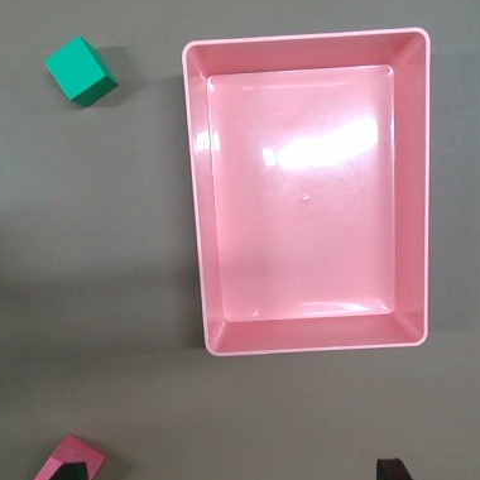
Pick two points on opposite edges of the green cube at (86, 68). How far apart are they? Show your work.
Physical span: about 5.3 cm
Opposite edges: (61, 86), (101, 58)
Span in the image = sqrt((101 - 61)^2 + (86 - 58)^2) = 49 px
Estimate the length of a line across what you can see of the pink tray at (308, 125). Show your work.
Physical span: about 32.4 cm
Opposite edges: (305, 35), (322, 348)
Span in the image = sqrt((322 - 305)^2 + (348 - 35)^2) = 313 px
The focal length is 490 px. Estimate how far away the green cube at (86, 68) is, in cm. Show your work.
Distance = focal length * physical span / span in the image = 490 * 5.3 / 49 = 53.0 cm
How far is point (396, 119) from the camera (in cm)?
56.4
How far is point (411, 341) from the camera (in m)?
0.528
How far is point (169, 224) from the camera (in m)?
0.605
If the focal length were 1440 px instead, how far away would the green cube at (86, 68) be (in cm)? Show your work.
Distance = focal length * physical span / span in the image = 1440 * 5.3 / 49 = 155.8 cm
